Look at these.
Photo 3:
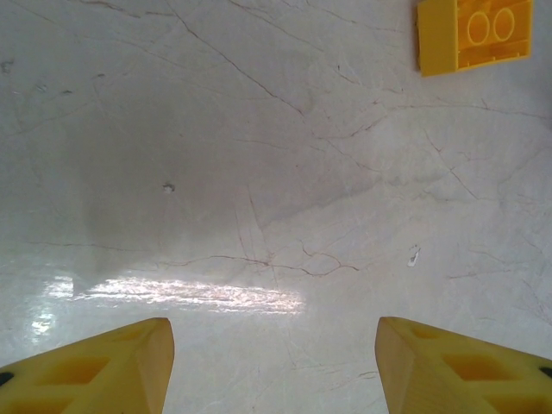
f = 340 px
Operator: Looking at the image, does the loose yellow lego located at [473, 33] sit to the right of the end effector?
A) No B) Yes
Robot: B
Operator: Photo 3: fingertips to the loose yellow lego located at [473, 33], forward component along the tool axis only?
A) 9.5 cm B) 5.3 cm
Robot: A
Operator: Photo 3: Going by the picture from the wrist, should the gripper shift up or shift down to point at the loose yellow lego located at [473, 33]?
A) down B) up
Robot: B
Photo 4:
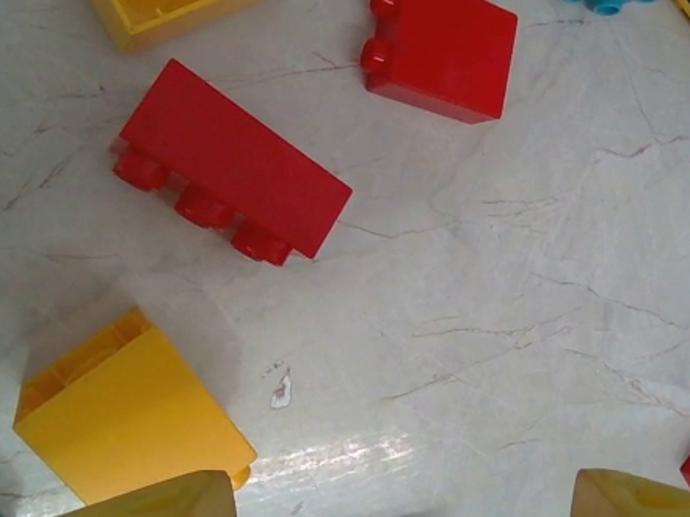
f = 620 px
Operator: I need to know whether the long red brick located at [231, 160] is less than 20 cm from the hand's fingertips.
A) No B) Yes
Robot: B
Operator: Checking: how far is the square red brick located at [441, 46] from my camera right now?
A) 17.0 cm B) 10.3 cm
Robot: A
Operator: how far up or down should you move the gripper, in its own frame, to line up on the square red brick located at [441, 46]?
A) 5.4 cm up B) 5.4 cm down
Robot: A
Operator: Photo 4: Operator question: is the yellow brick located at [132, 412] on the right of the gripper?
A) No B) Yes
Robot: A
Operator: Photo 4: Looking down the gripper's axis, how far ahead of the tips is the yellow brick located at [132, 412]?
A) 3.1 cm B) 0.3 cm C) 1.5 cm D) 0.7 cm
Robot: A
